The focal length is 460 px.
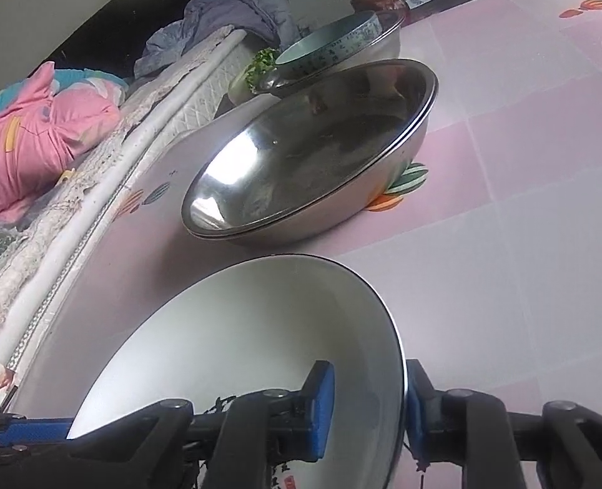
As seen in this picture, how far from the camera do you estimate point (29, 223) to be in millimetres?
726

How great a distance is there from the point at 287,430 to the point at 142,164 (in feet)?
2.801

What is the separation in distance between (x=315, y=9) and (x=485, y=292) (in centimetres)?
192.5

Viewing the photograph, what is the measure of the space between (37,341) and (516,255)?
0.578 m

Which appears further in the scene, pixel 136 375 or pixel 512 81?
pixel 512 81

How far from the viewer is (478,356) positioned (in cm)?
16.1

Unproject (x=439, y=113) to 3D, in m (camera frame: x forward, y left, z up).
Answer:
(0.317, -0.098, 0.095)

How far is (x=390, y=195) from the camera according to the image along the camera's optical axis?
0.890ft

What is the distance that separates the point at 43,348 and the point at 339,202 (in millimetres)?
345

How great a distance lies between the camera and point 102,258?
49.0 centimetres

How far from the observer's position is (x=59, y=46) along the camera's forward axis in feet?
6.433

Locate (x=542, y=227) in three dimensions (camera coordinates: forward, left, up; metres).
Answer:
(0.188, -0.106, 0.008)

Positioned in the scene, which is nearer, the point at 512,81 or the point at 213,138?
the point at 512,81

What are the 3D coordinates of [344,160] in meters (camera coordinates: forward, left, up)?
(0.327, -0.030, 0.060)

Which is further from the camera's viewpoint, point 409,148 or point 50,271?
point 50,271

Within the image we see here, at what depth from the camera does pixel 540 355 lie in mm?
146

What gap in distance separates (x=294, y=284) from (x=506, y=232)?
0.099 meters

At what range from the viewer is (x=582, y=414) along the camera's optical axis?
74 millimetres

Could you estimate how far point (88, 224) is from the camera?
687mm

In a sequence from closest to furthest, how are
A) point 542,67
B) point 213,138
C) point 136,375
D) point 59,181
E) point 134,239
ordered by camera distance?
1. point 136,375
2. point 542,67
3. point 134,239
4. point 213,138
5. point 59,181

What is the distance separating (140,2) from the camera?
1.807 metres

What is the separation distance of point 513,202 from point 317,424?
6.35 inches

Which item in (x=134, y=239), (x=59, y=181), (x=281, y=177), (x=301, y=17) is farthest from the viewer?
(x=301, y=17)
